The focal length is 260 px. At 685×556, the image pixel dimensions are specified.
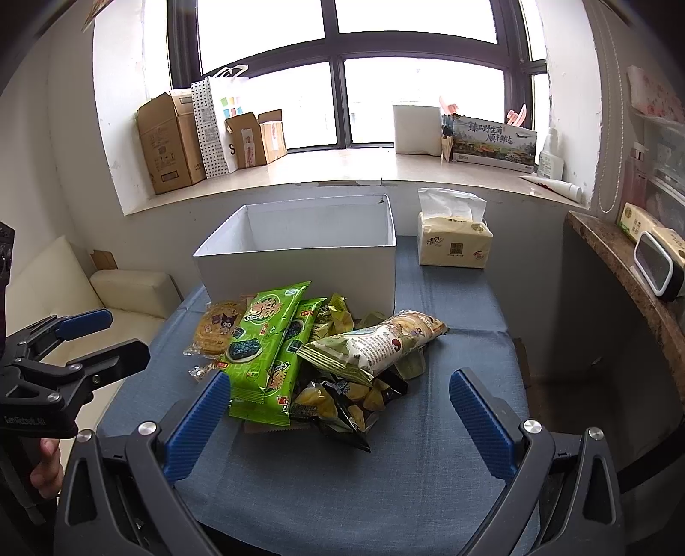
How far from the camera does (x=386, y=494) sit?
0.19m

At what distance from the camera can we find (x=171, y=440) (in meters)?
0.06

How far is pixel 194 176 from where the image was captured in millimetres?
788

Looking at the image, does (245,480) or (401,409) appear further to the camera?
(401,409)

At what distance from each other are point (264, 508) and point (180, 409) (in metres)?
0.20

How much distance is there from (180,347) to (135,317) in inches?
30.13

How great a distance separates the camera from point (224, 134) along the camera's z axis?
0.75 meters

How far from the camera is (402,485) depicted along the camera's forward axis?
0.650 ft

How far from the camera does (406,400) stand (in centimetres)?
27.2

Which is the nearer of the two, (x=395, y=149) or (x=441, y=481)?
(x=441, y=481)

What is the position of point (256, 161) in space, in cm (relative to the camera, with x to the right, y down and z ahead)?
(-29.3, -49.1, 83.5)

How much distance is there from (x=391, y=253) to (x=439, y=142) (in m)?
0.67

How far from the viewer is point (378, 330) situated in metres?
0.25

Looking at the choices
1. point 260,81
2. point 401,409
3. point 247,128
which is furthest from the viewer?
point 260,81

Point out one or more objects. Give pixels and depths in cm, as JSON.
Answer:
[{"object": "tissue pack", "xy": [454, 244], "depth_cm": 43.0}, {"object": "empty white box", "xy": [300, 257], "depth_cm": 32.1}, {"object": "pale chip bag", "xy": [381, 342], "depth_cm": 23.1}, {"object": "round cookie pack", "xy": [216, 327], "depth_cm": 32.8}, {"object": "green seaweed pack", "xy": [261, 342], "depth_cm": 25.6}]

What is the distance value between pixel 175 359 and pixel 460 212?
1.781 ft

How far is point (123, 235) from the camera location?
765mm

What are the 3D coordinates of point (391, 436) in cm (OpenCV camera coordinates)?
(5.6, 14.5, 24.2)
